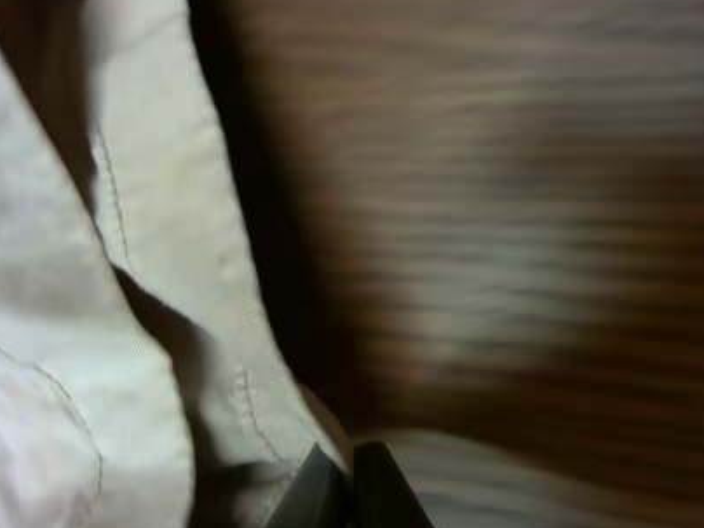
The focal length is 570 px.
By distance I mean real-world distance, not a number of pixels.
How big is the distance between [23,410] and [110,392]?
0.118 ft

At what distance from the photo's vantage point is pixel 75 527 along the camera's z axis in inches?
5.97

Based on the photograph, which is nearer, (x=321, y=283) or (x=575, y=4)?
(x=575, y=4)

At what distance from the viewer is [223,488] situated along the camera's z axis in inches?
5.29

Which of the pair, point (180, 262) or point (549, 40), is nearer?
point (549, 40)

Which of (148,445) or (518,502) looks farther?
(148,445)

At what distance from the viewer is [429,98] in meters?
0.101

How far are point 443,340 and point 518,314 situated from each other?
0.047ft

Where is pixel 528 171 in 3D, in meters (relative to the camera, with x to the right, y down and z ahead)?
(0.030, -0.016, 0.096)

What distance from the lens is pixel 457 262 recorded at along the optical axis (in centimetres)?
10.2

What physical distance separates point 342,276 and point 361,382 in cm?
2.1

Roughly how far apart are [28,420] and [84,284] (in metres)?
0.049

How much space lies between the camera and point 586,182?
0.093 metres

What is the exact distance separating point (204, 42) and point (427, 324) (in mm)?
74

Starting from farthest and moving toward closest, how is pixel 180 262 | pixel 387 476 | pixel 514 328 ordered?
pixel 180 262
pixel 514 328
pixel 387 476

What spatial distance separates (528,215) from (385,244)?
26mm

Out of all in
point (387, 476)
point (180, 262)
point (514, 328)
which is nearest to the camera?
point (387, 476)

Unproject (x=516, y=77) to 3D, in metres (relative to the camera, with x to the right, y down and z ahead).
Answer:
(0.028, -0.031, 0.095)

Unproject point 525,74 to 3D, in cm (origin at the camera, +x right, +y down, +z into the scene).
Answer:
(2.9, -3.2, 9.4)

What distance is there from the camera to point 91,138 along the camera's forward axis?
0.136 metres

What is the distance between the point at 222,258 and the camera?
0.403ft

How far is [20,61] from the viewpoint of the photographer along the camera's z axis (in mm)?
139

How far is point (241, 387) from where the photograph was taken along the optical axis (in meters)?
0.126
